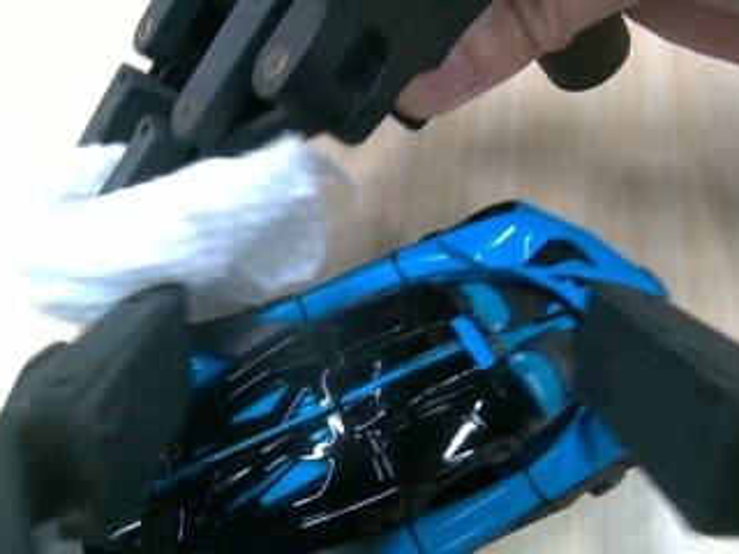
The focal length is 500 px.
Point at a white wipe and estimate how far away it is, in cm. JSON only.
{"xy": [213, 229], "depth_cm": 8.4}
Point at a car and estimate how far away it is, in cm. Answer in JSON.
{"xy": [393, 432], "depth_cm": 8.8}
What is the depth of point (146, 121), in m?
0.094
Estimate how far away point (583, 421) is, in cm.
10.0
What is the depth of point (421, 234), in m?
0.154
